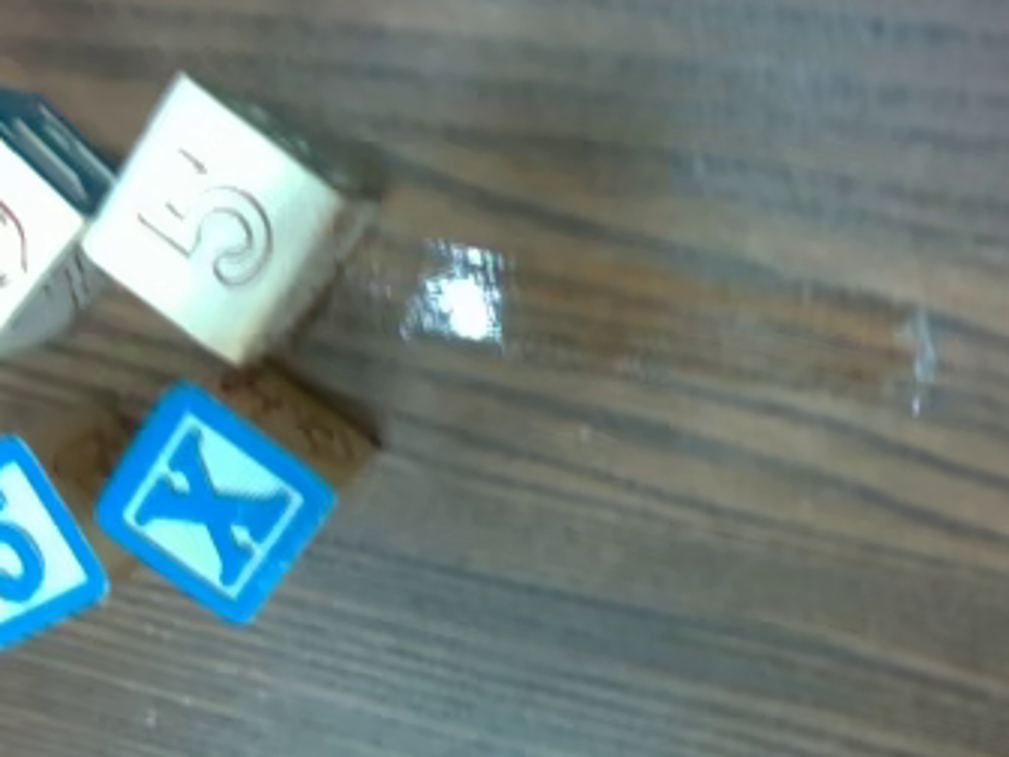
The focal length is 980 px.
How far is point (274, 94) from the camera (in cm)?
16.5
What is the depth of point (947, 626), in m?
0.177
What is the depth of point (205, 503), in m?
0.154
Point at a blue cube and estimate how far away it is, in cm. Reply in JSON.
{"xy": [214, 506], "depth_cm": 15.4}
